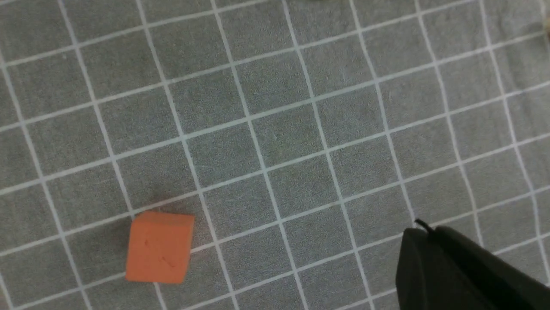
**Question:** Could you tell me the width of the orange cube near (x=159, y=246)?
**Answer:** about 3.8 centimetres

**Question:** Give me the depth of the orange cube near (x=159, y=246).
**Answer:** about 23.8 centimetres

